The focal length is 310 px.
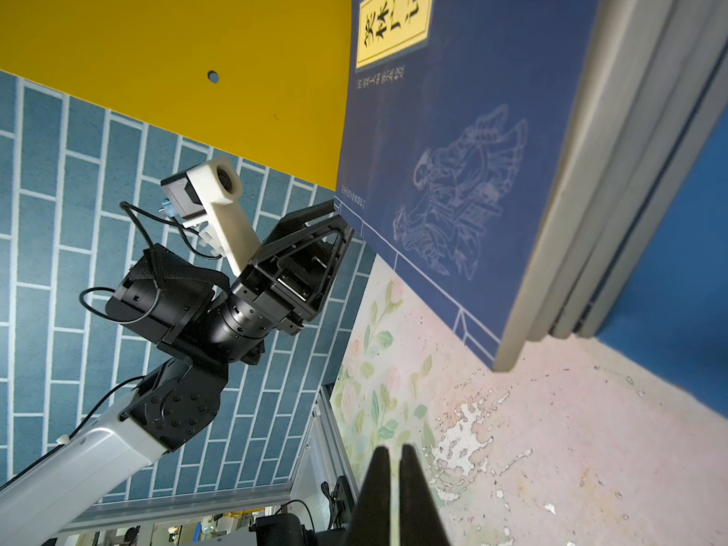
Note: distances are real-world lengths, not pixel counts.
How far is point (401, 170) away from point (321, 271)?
134 millimetres

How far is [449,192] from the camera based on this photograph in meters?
0.105

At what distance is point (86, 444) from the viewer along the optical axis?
0.263 meters

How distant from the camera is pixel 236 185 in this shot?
0.258m

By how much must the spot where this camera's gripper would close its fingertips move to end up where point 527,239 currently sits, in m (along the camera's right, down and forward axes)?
(0.035, -0.062, -0.017)

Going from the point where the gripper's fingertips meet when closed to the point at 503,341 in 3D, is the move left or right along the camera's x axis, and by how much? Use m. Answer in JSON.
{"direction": "right", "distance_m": 0.032}

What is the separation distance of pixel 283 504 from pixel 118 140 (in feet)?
2.535

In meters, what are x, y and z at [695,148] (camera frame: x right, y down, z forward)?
(0.088, -0.031, 0.076)

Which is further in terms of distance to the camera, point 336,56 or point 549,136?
point 336,56

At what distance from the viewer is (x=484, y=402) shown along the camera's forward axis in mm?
295

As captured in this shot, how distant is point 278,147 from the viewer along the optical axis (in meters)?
0.216

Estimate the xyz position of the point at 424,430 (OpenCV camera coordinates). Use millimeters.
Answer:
(76, 181, 366)

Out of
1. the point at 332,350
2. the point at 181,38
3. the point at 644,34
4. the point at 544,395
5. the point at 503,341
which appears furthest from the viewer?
the point at 332,350

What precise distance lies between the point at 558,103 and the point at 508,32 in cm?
2.9

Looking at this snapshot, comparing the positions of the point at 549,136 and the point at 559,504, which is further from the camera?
the point at 559,504

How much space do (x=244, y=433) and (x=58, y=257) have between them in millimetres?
439

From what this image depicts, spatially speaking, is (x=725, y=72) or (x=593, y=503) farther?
(x=593, y=503)

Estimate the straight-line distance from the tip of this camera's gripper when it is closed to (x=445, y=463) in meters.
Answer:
0.286

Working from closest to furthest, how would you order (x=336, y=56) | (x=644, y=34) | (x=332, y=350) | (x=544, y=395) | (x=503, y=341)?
(x=644, y=34) → (x=503, y=341) → (x=336, y=56) → (x=544, y=395) → (x=332, y=350)

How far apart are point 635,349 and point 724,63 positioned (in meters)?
0.070

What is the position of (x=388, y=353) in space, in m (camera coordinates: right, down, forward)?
(0.041, 0.118, 0.473)

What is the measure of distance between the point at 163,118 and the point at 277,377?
554 millimetres

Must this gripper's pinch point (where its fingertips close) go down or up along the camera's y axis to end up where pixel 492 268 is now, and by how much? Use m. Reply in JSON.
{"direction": "up", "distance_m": 0.055}

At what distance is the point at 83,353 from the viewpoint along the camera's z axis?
20.82 inches

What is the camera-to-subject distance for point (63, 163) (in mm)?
447

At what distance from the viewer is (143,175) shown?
1.566 feet

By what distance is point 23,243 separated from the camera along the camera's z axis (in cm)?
46.2
